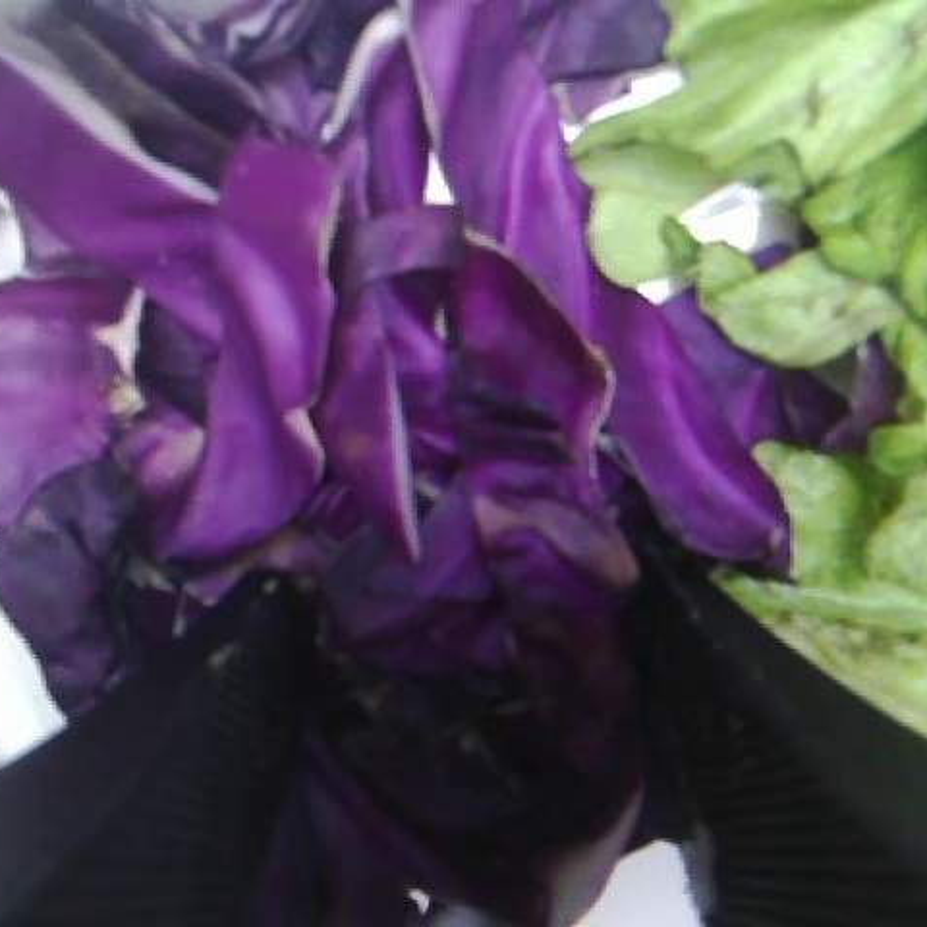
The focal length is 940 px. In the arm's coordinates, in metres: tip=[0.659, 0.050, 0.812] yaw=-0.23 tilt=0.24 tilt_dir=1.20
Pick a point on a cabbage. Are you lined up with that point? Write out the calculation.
Cabbage: at (406, 481)
Spot straight below the gripper: (475, 637)
Error right in the picture ≈ -0.009 m
Error up in the picture ≈ 0.021 m
Picture right, in the arm's axes = (cos(yaw), sin(yaw)) = (cos(-0.23), sin(-0.23)) = (0.974, -0.228)
Picture up, in the arm's axes = (-sin(yaw), cos(yaw)) = (0.228, 0.974)
Move = error right × picture right + error up × picture up = -0.009 × (0.974, -0.228) + 0.021 × (0.228, 0.974) = (-0.004, 0.023) m
Goal = tip + move = (0.659, 0.050) + (-0.004, 0.023) = (0.655, 0.073) m
Distance to move = √((-0.004)² + 0.023²) = 0.023 m
Lined up (within 0.02 m)? 0.023 ≥ 0.02, so no
